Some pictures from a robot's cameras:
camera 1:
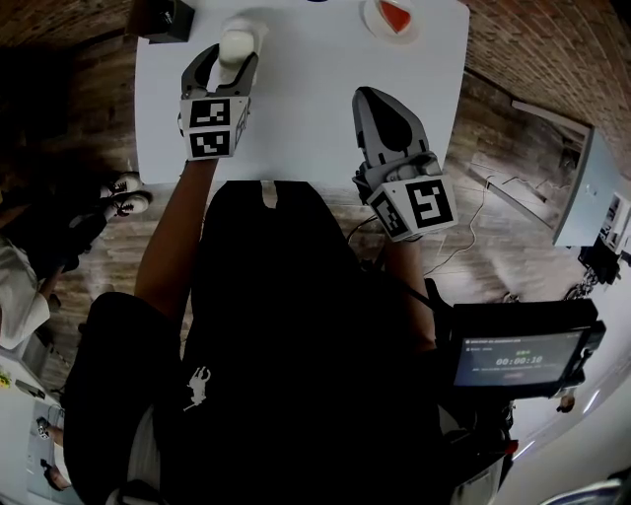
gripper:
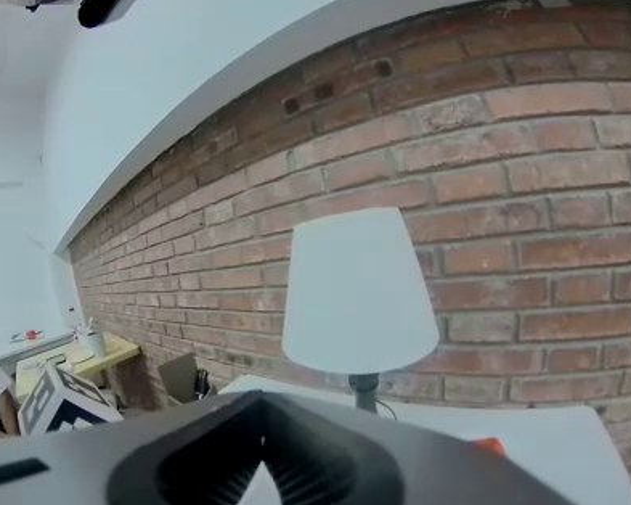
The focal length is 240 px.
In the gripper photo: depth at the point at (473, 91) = 336 millimetres
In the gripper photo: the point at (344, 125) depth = 434 millimetres
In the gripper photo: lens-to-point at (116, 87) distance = 542 millimetres
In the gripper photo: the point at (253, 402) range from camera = 90 millimetres
